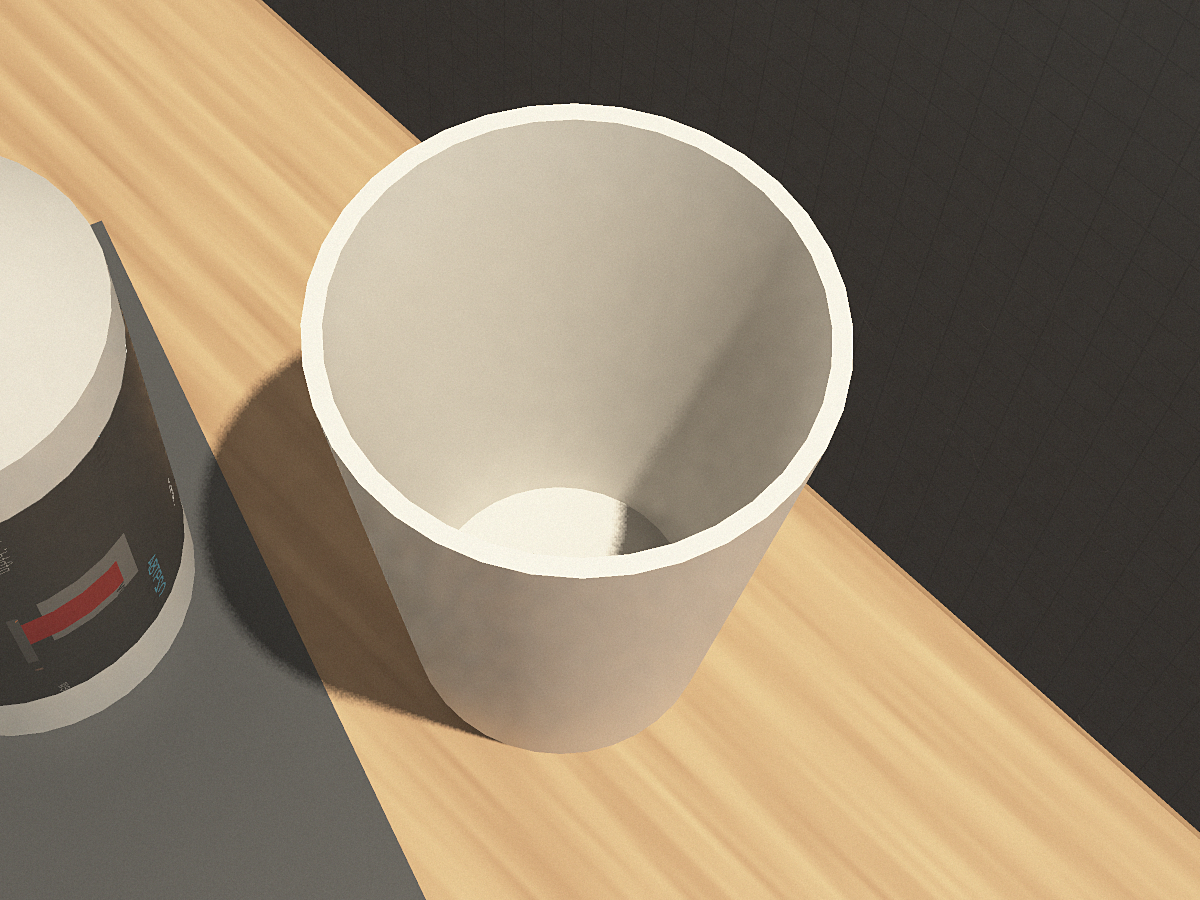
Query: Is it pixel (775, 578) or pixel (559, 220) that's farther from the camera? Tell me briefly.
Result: It would be pixel (775, 578).
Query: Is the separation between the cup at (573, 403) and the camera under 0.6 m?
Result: yes
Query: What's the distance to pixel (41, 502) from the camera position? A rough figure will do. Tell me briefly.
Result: 0.30 m from the camera.
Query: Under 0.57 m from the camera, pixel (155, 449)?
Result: yes
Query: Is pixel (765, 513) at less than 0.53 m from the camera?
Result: yes
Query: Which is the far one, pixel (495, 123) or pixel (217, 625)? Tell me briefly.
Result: I think pixel (217, 625).
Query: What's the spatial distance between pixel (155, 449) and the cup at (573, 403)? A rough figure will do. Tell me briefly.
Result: 0.08 m
